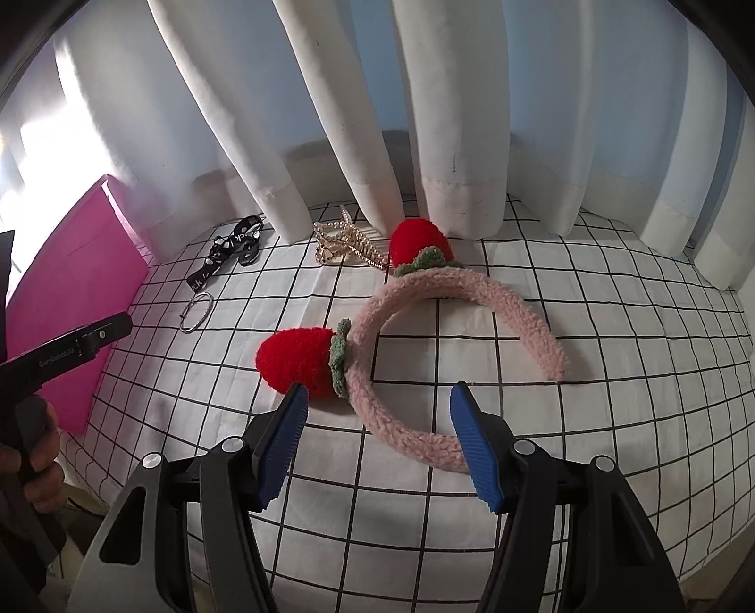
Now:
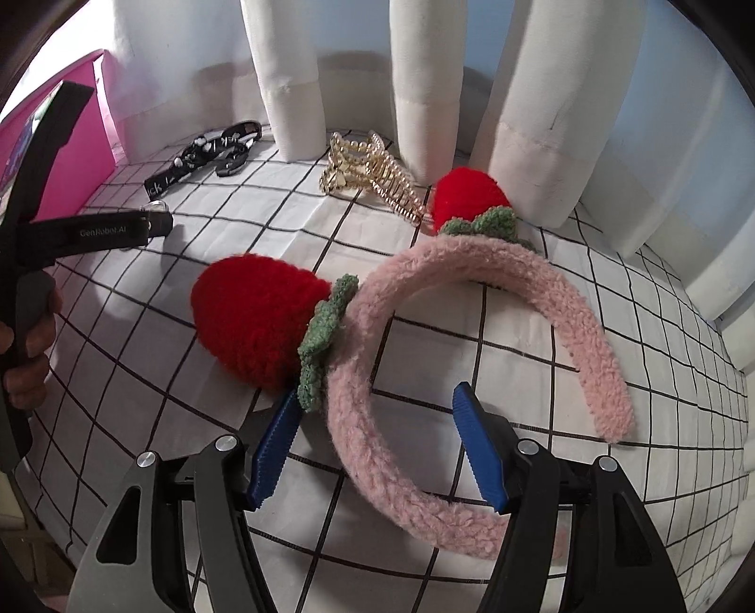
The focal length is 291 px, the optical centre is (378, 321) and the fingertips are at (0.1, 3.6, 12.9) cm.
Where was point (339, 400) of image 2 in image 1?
[352, 385]
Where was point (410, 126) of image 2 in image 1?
[363, 199]
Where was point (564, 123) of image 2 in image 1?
[462, 162]
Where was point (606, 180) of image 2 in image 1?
[531, 177]
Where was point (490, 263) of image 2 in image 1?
[431, 285]
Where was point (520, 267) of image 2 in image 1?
[452, 281]
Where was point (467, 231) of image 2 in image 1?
[410, 270]
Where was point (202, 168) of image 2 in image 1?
[227, 261]
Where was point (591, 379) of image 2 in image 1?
[526, 339]
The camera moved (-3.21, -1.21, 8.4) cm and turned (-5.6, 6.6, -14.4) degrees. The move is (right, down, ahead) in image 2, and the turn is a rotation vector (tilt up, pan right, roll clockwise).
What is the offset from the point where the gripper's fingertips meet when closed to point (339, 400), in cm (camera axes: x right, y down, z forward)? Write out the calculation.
Same point in image 1: (352, 385)
Lens distortion: small
Without the rotation = (352, 385) rotated by (5.6, -6.6, 14.4) degrees = (307, 344)
Shift in y = 344 - 400 = -56 px
Pixels from centre = 344 - 321 = 23 px
Depth = (focal length · move down - pixels from centre · move ahead) / shift = (291 · (-1.21) - 23 · 8.4) / (-56) = (-352.11 - 193.2) / (-56) = -545.31 / (-56) = 9.7 cm
Right of the camera = (x - centre x) · depth / focal length = (339 - 378) · 9.7 / 291 = -1.3 cm
Down from the camera = (y - centre y) · depth / focal length = (400 - 321) · 9.7 / 291 = 2.6 cm
From the fingertips = (right, down, depth) - fingertips = (-1.3, 2.6, 9.7) - (0.1, 3.6, 12.9) = (-1.4, -1.0, -3.2) cm
Between the fingers? maybe
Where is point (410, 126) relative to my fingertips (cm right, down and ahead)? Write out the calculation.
Same point in image 1: (363, 199)
Lens distortion: too large to triangulate
Depth by eye ≈ 16.3 cm
Right of the camera ≈ 2.2 cm
Down from the camera ≈ -13.3 cm
From the fingertips = (right, down, depth) - fingertips = (2.2, -13.3, 16.3) - (0.1, 3.6, 12.9) = (2.1, -16.9, 3.4) cm
Between the fingers? no
